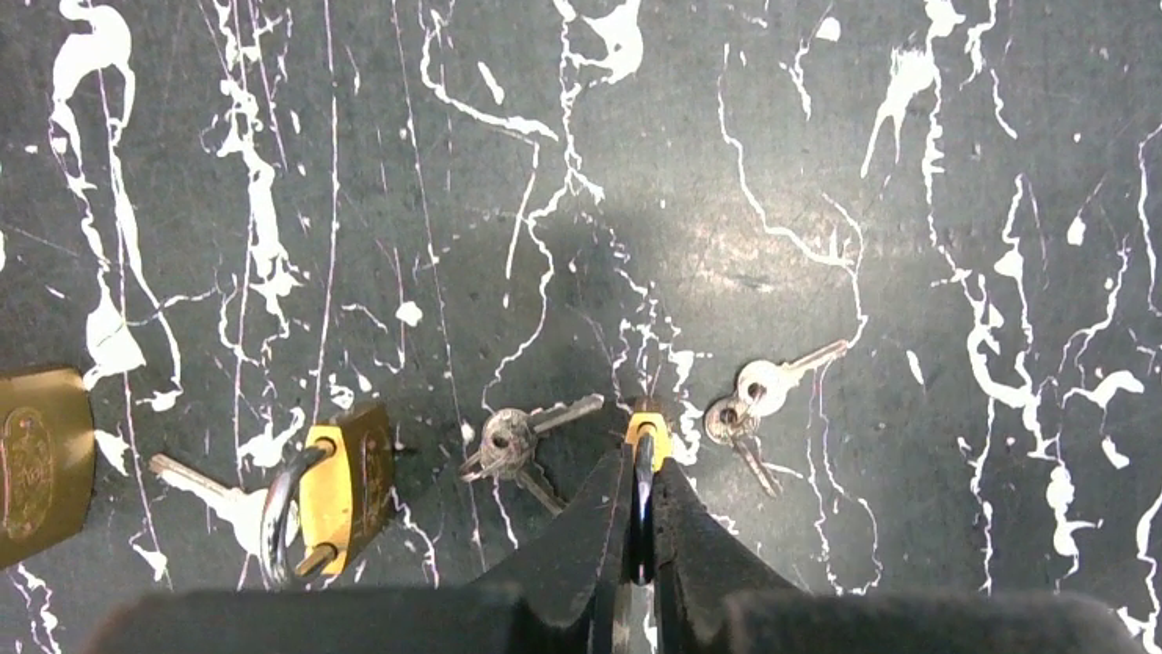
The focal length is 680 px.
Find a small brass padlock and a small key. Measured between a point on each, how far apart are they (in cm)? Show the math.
Small brass padlock: at (43, 396), depth ≈ 16.9 cm
Small key: at (764, 385), depth ≈ 19.3 cm
Offset across the image ≈ 18.5 cm
Depth offset = 19.3 - 16.9 = 2.4 cm
Total distance = √(offset across the image² + depth offset²) = √(18.5² + 2.4²) = 18.7 cm
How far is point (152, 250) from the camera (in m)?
0.178
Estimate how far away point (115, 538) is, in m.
0.189
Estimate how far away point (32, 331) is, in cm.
17.9
